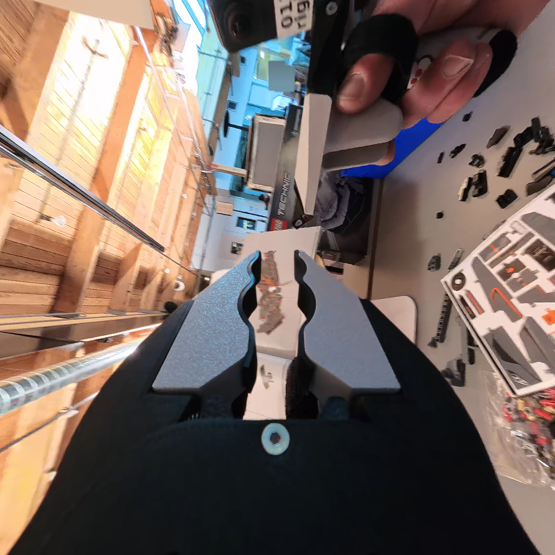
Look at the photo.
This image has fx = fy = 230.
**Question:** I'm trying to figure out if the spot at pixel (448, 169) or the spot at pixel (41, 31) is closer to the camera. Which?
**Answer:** The spot at pixel (448, 169)

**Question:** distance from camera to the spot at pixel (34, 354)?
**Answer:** 9.2 ft

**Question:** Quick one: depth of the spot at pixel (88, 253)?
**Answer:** 10.4 ft

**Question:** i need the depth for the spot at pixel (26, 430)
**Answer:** 9.1 ft

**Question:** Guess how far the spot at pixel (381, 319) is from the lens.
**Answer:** 0.3 ft

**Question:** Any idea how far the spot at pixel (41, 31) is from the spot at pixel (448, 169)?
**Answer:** 12.3 ft

